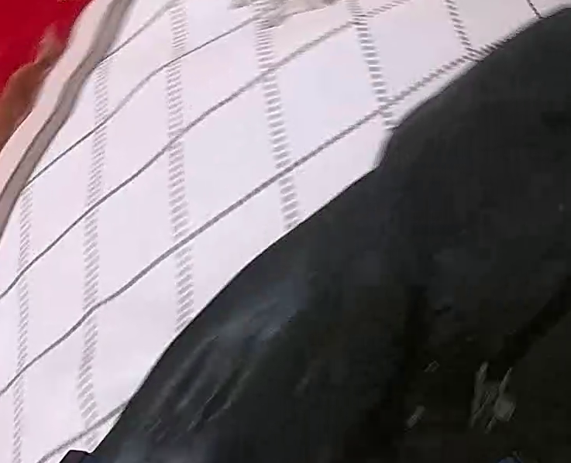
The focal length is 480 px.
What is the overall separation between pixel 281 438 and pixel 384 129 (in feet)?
0.441

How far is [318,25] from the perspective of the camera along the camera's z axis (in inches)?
9.38

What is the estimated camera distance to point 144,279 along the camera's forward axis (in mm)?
201

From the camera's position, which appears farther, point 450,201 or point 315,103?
point 315,103

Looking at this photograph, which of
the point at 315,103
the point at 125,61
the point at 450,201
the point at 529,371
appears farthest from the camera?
the point at 125,61

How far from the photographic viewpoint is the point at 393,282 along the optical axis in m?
0.166

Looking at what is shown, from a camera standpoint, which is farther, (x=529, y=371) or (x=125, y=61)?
(x=125, y=61)

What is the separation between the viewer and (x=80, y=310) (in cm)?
20.4

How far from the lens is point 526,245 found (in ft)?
0.520

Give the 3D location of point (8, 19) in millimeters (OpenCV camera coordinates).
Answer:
(-239, -196, 334)

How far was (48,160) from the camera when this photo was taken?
24.9 centimetres

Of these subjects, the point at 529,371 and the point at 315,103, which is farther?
the point at 315,103

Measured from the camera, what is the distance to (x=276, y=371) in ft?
0.531

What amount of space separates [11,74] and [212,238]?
239mm

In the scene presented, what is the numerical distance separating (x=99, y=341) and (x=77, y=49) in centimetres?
20.6

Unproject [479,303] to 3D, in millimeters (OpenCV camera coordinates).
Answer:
(68, 24, 156)

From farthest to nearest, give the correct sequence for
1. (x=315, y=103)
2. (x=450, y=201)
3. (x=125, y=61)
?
(x=125, y=61)
(x=315, y=103)
(x=450, y=201)

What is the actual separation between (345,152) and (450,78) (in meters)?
0.064

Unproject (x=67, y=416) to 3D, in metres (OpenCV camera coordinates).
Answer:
(-0.099, 0.079, 0.184)

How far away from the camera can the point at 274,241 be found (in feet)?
0.632

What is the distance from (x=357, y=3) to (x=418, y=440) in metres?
0.220

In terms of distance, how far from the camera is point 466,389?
0.149m

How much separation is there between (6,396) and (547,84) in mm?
295
